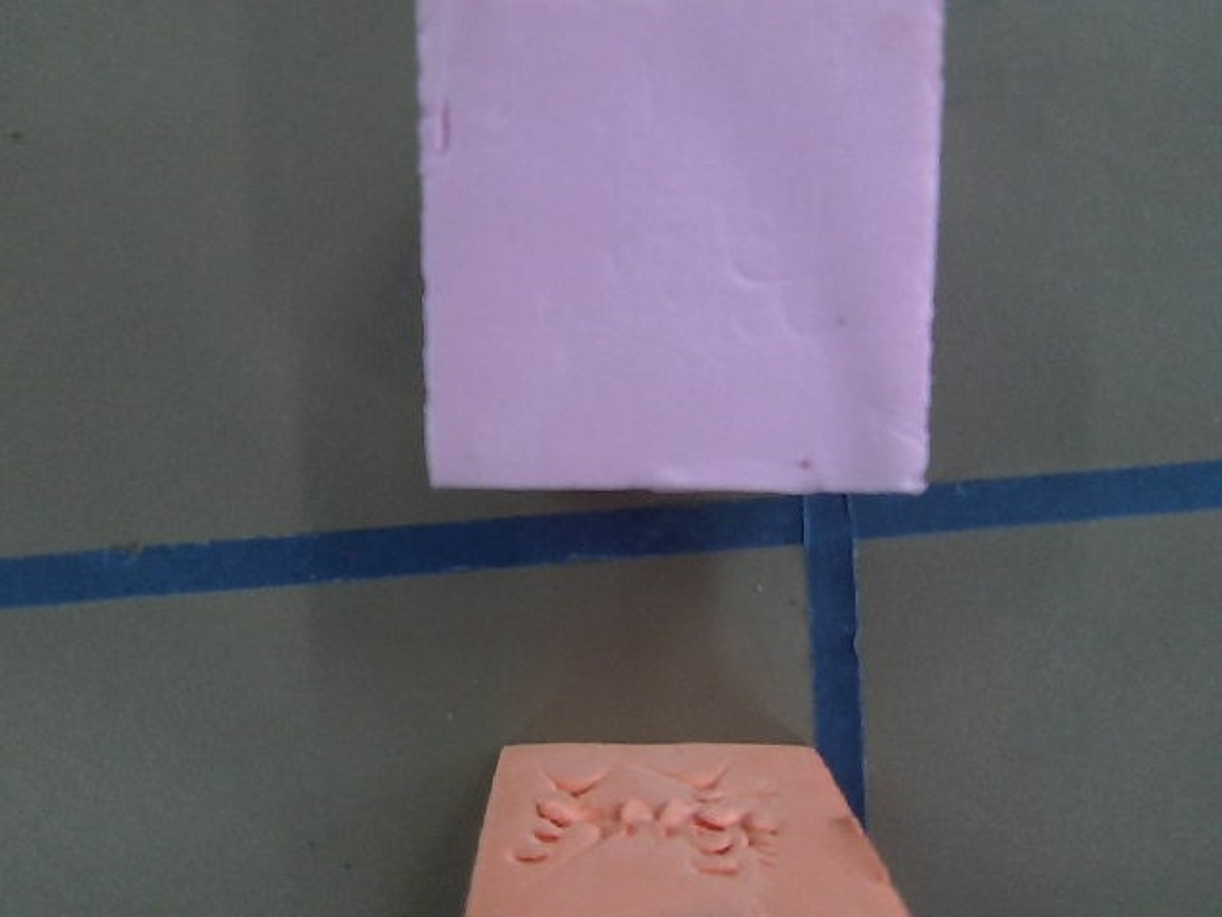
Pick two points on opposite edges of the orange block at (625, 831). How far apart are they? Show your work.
True size ≈ 6.0 cm
Edges: (484, 831), (860, 831)
Apparent size = 860 - 484 = 376 px
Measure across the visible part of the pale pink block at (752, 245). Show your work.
True size ≈ 6.1 cm
Edges: (424, 245), (934, 245)
Apparent size = 934 - 424 = 510 px
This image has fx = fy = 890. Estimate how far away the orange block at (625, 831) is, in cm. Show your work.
Depth = focal length · true size / apparent size = 890 · 6.0 / 376 = 14.2 cm
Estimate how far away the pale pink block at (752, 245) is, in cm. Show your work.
Depth = focal length · true size / apparent size = 890 · 6.1 / 510 = 10.6 cm
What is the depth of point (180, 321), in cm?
16.0
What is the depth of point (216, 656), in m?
0.167
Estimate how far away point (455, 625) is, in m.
0.168
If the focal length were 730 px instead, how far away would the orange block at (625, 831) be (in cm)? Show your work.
Depth = focal length · true size / apparent size = 730 · 6.0 / 376 = 11.6 cm
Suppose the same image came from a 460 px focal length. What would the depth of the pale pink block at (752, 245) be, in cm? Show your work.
Depth = focal length · true size / apparent size = 460 · 6.1 / 510 = 5.5 cm
